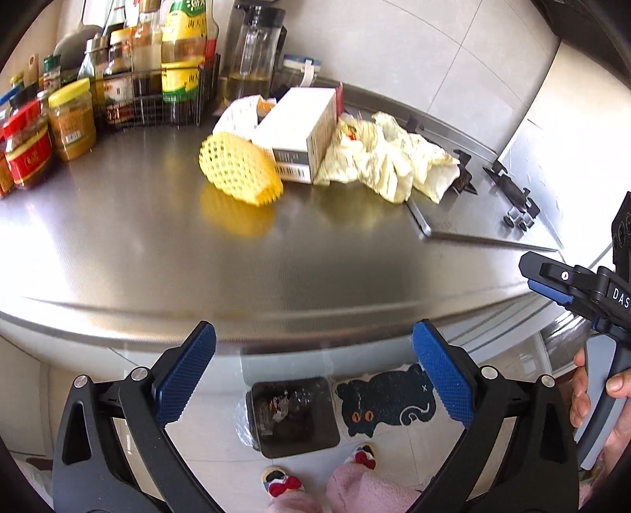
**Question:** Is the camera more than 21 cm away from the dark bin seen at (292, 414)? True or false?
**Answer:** true

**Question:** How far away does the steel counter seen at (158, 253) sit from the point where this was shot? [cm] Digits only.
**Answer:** 16.5

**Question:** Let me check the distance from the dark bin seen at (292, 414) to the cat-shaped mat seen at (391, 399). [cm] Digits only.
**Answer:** 62.8

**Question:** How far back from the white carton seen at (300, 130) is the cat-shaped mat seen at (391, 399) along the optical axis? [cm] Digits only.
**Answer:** 69.6

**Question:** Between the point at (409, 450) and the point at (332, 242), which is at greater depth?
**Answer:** point at (409, 450)

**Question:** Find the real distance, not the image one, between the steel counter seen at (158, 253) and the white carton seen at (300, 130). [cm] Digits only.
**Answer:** 16.2

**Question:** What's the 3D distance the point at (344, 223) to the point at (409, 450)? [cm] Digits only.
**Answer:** 110.0

